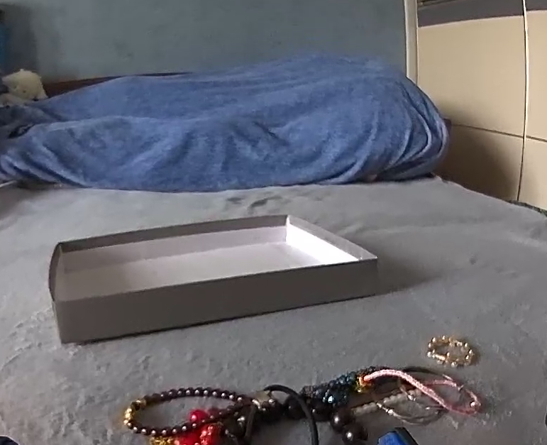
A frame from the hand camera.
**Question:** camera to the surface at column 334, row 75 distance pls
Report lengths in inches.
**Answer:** 51.7

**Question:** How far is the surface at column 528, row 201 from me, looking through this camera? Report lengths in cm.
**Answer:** 150.8

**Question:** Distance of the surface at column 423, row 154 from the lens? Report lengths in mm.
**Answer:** 1167

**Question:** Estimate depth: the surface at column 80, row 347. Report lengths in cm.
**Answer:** 29.6

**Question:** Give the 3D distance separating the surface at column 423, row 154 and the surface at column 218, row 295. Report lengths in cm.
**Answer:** 98.4

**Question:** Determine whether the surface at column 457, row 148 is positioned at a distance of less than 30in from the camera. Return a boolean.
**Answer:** False

